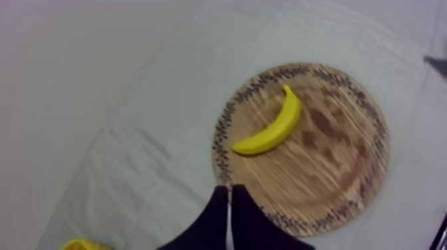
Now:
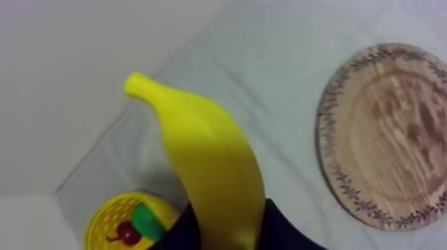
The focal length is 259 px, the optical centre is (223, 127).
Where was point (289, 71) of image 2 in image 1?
[186, 118]
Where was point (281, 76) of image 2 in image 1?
[180, 124]
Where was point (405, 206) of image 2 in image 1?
[318, 208]
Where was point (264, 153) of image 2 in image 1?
[176, 190]
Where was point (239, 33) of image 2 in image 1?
[147, 97]
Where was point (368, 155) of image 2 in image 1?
[265, 172]
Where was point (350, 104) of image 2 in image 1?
[240, 131]
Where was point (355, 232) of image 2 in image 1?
hidden
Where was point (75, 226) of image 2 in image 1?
out of view
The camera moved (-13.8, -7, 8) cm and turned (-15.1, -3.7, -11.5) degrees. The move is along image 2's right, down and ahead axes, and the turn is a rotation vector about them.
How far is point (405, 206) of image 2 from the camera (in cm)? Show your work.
Match in image 1: (318, 208)
Lens distortion: too large to triangulate
Estimated depth: about 34.2 cm
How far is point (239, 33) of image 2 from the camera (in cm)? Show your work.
Match in image 1: (147, 97)
Lens distortion: too large to triangulate
Estimated depth: about 46.1 cm
